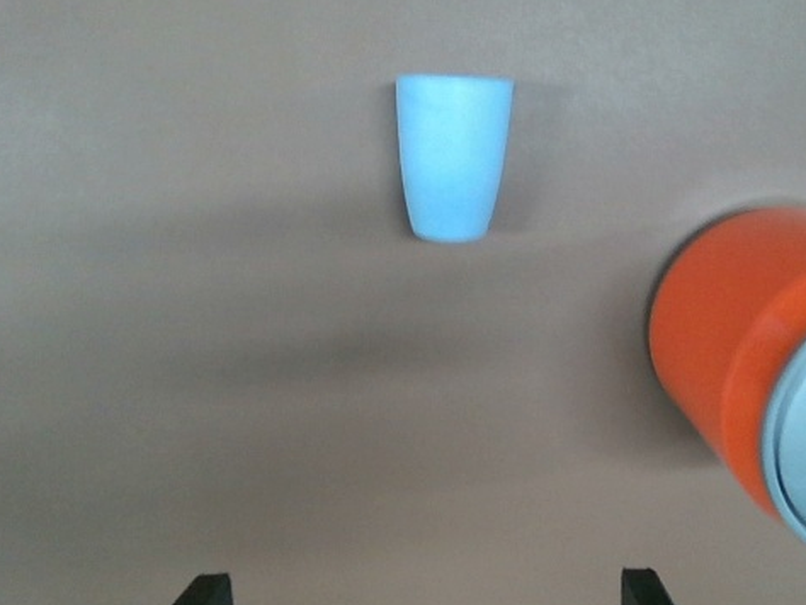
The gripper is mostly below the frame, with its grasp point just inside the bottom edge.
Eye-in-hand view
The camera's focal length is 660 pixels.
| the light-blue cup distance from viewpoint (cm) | 41.7 |
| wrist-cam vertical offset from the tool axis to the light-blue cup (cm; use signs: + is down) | -17.2 |
